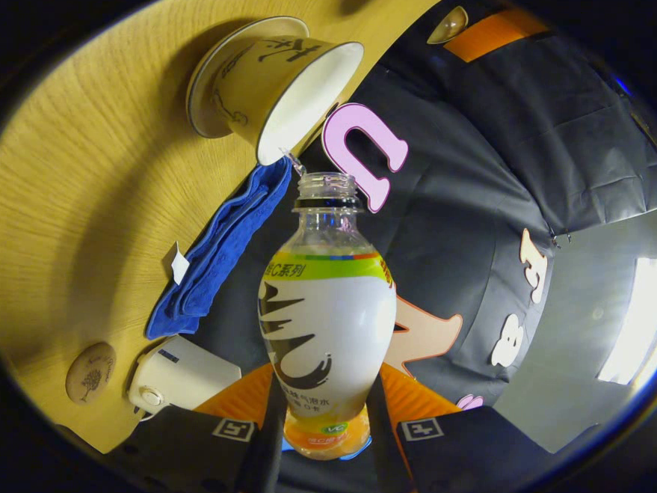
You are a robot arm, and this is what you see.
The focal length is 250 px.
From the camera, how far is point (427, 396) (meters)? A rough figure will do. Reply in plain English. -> The distance from the camera to point (427, 396) is 0.08m.
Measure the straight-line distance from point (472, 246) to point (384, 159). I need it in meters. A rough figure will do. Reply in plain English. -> A straight line from point (472, 246) to point (384, 159) would be 0.40m long.
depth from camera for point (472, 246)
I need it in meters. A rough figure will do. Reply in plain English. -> Point (472, 246) appears at a camera distance of 0.64m.
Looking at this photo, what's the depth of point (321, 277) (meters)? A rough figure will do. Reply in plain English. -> In camera coordinates, point (321, 277) has a depth of 0.08m.
